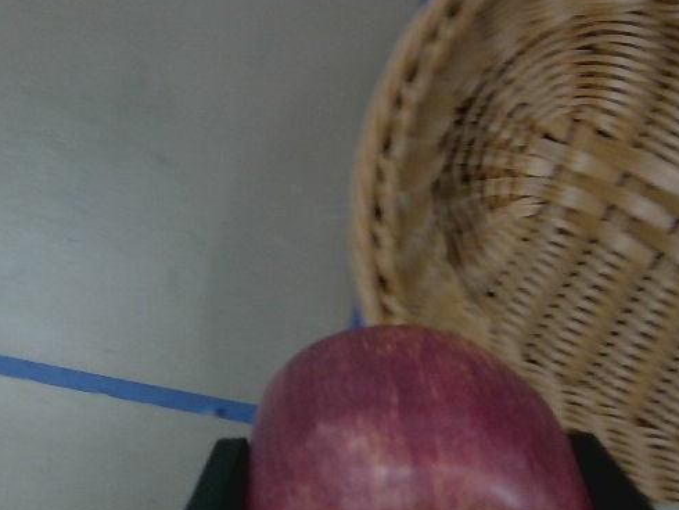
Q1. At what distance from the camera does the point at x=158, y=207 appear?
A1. Roughly 11.9 inches

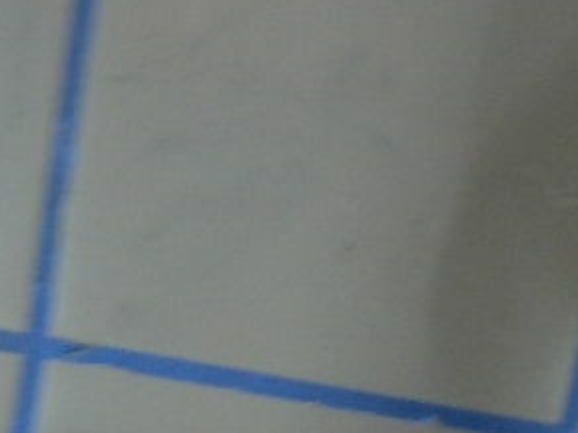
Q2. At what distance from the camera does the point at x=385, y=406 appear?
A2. Roughly 16.3 inches

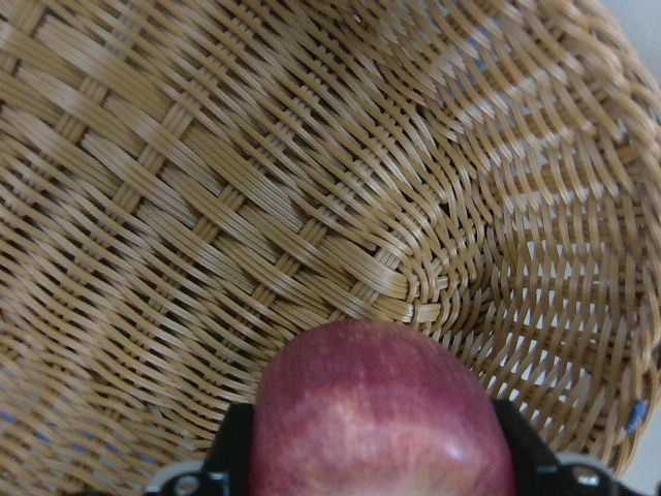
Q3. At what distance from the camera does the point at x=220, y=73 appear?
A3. Roughly 7.1 inches

